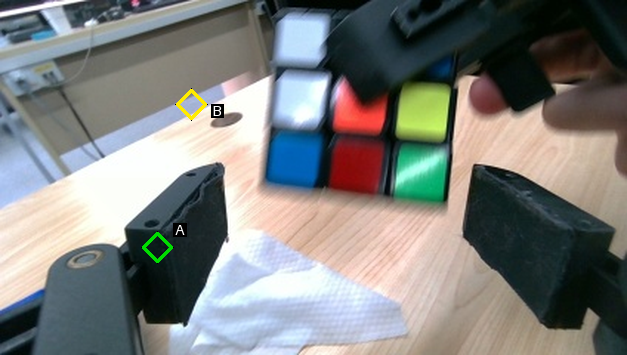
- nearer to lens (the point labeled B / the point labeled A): the point labeled A
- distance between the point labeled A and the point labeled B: 1.775 m
